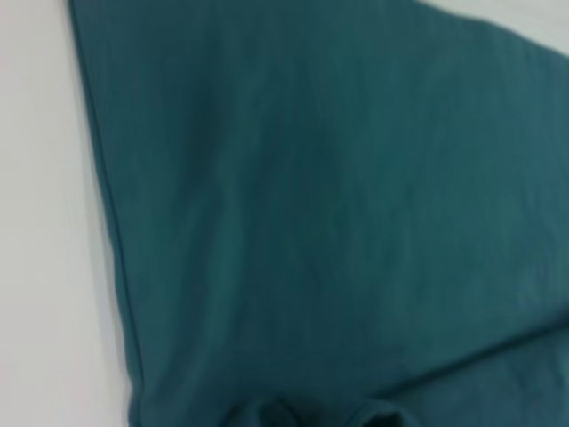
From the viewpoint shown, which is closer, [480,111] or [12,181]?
[12,181]

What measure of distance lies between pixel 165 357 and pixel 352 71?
8.13 inches

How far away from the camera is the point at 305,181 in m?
0.287

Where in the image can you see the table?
[45, 223]

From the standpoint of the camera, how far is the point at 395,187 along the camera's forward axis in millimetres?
322

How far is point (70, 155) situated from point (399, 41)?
0.242 metres

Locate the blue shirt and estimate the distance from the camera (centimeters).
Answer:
[338,223], 28.9 centimeters

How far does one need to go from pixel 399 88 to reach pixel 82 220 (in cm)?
22.5

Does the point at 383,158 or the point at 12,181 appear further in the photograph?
the point at 383,158

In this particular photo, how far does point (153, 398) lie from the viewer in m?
0.212

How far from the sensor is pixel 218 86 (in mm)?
272

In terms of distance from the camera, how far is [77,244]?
21.5 cm

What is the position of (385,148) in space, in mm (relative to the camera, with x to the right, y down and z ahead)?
(65, -42, 328)

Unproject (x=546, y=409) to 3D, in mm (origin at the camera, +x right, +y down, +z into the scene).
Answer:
(162, 117, 330)

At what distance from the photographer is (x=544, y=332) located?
0.356 m

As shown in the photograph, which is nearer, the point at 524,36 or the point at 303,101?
the point at 303,101

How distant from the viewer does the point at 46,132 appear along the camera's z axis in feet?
0.728

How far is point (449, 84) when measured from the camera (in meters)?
0.387

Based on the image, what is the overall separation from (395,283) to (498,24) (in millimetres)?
278
